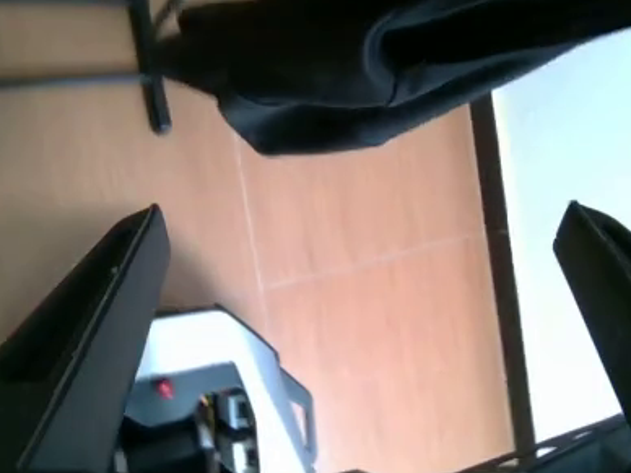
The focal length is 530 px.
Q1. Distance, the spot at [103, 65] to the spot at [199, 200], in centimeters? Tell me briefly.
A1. Estimated: 35 centimetres.

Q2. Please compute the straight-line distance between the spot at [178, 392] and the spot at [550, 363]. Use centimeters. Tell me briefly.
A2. Looks like 118 centimetres.

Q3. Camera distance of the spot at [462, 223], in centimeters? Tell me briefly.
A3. Estimated at 167 centimetres.

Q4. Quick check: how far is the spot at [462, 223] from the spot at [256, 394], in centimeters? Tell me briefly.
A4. About 93 centimetres apart.

